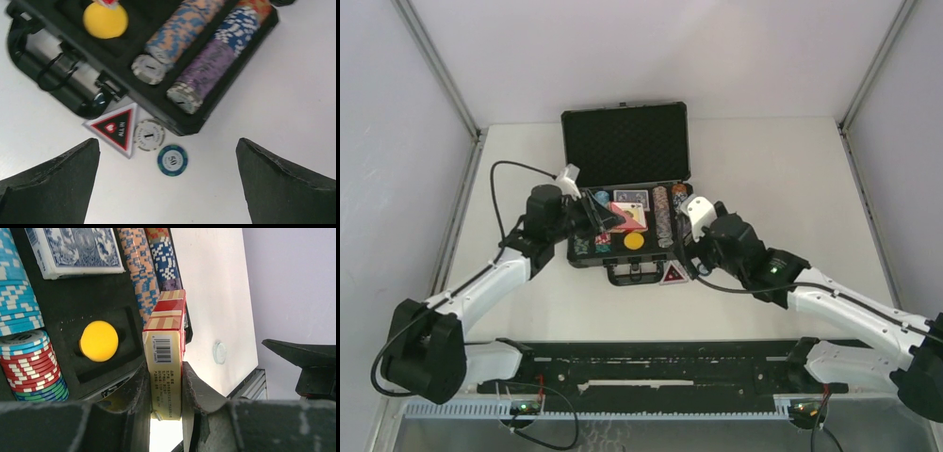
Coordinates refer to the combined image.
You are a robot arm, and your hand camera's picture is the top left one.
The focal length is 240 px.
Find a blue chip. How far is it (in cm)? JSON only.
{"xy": [172, 159], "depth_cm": 30.8}
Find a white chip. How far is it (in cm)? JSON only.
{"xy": [149, 134], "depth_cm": 30.7}
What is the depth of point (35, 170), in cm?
9.2
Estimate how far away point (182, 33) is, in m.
0.26
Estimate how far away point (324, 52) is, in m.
0.38
